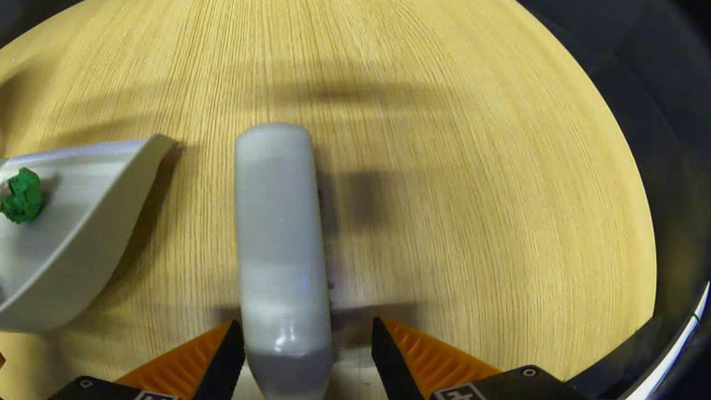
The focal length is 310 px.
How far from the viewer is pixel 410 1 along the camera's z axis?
25.9 cm

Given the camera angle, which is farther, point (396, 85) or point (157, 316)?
point (396, 85)

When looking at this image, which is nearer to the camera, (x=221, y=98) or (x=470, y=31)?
(x=221, y=98)

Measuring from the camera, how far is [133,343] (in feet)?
0.413

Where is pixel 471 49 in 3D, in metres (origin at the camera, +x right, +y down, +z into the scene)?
(0.121, -0.163, 0.242)

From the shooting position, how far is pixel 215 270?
0.152 metres

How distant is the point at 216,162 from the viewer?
0.171 metres

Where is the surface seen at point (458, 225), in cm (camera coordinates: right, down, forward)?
(6.7, 1.8, 18.2)

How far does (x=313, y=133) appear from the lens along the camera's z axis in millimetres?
186

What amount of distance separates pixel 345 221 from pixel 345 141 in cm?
5.9

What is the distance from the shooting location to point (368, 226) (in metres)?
0.173

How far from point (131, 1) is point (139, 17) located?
0.256ft

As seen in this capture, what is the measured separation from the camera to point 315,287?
116 millimetres

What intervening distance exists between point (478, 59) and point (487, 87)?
41 millimetres

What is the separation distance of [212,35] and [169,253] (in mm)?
214

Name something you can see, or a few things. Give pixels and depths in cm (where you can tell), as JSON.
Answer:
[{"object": "tilted dustpan", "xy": [53, 248]}, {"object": "desktop", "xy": [444, 137], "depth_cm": 20.0}, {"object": "broom", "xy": [281, 229]}]

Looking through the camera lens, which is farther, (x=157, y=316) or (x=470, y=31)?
(x=470, y=31)

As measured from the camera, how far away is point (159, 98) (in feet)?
0.585
